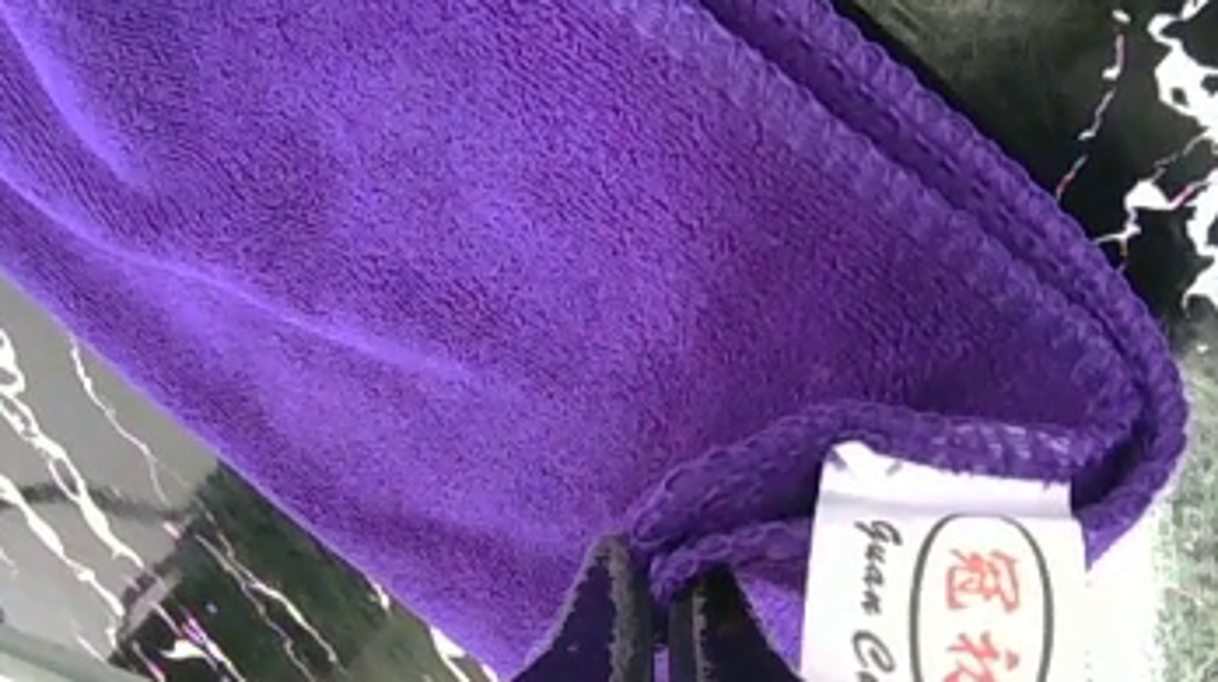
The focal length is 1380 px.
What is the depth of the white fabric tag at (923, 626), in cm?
12.8
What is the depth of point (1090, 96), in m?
0.13
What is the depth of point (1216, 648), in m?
0.17
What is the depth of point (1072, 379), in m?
0.14
